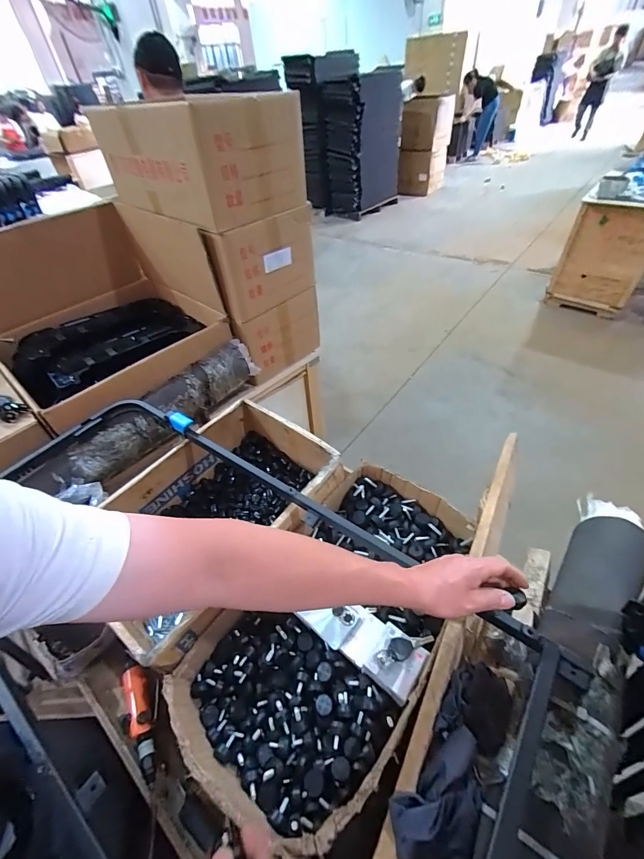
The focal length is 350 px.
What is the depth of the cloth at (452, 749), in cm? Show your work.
Edges: (478, 663), (422, 858)
Real size ≈ 25.9 cm
Size in pixels = √((478 − 422)² + (858 − 663)²) = 203 px
Depth = focal length × real size ÷ size in pixels = 350 × 25.9 ÷ 203 = 44.7 cm
